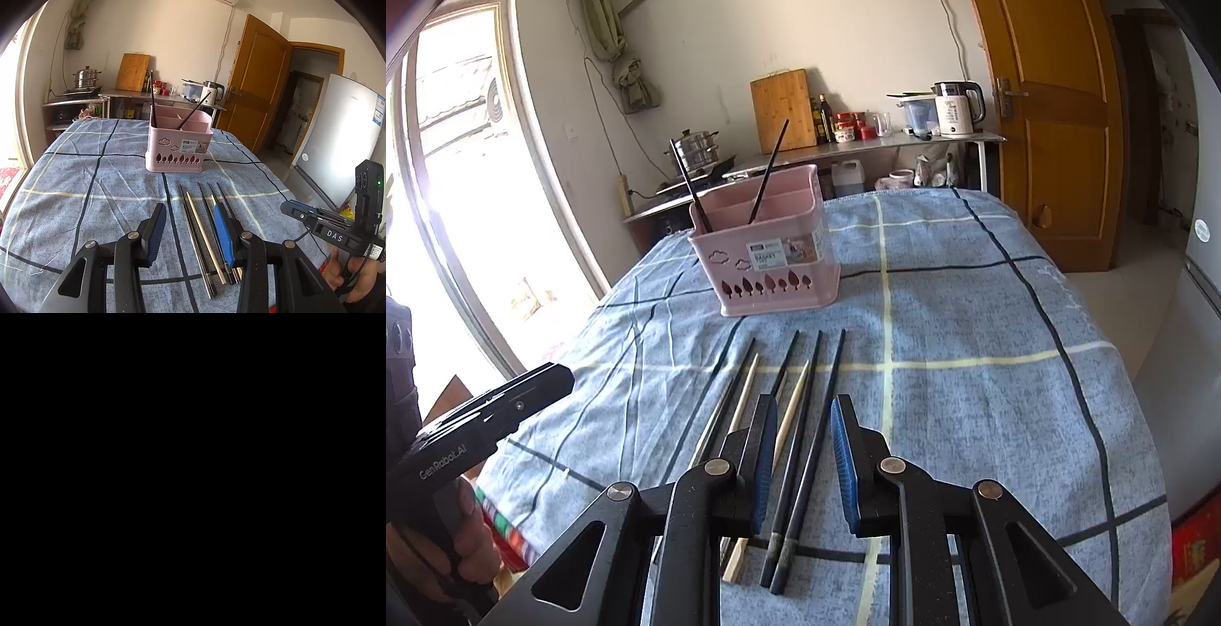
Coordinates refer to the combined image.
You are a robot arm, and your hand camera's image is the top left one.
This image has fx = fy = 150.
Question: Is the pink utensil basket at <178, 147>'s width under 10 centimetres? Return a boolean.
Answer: false

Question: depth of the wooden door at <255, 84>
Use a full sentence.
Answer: Relative to the camera, the wooden door at <255, 84> sits at a depth of 136.5 centimetres.

